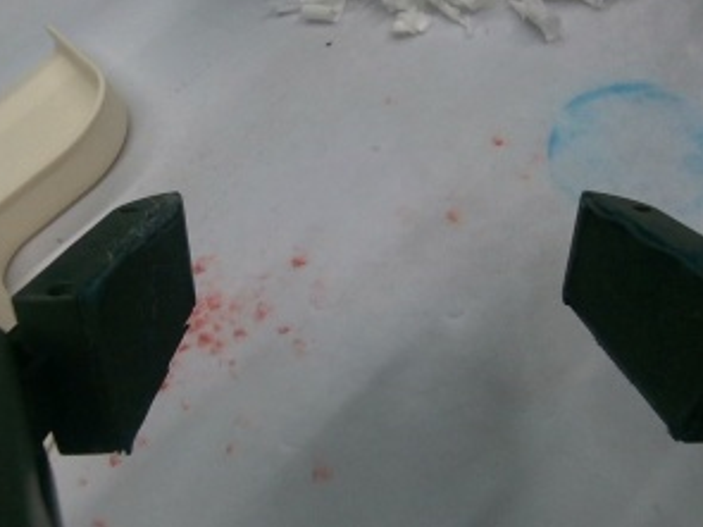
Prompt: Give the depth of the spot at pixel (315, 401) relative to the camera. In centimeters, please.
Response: Approximately 12.8cm

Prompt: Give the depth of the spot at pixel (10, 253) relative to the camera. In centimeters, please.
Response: Approximately 17.8cm

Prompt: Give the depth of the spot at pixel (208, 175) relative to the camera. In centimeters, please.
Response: Approximately 17.8cm

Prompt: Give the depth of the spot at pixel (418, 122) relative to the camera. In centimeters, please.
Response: Approximately 16.6cm

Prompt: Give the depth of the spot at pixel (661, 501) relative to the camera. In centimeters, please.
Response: Approximately 10.0cm

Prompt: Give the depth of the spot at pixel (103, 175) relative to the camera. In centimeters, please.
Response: Approximately 19.3cm

